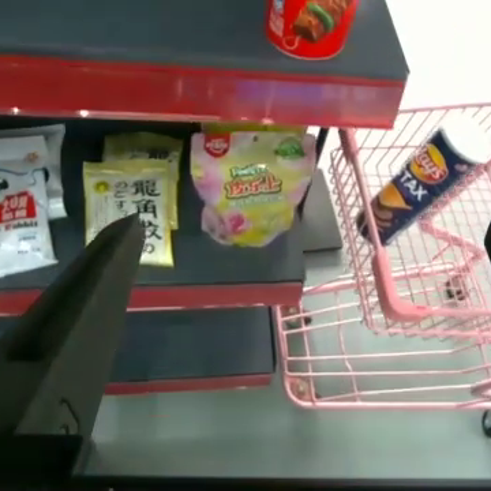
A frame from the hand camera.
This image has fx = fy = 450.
Seen from in front of a backlit sign showing this photo, does the white lid at pixel (x=465, y=137) appear to the right or left of the red can at pixel (x=308, y=22)?
[A] left
[B] right
B
With x growing to the right, is centre_x minus the white lid at pixel (x=465, y=137)'s x greater than zero?
[A] yes
[B] no
B
If the red can at pixel (x=308, y=22) were put where the white lid at pixel (x=465, y=137) is and the white lid at pixel (x=465, y=137) where the red can at pixel (x=308, y=22) is, would the white lid at pixel (x=465, y=137) be moving away from the camera?
[A] yes
[B] no
B
Plotting raw top-origin pixel (x, y) centers on a standard y-up chart, which point sits nearer the chart's top, the red can at pixel (x=308, y=22) or the white lid at pixel (x=465, y=137)?
[A] the red can
[B] the white lid
B
Pulling a blind down over this picture from the top, which disappears first: the red can at pixel (x=308, y=22) or the white lid at pixel (x=465, y=137)?
[A] the red can
[B] the white lid
A
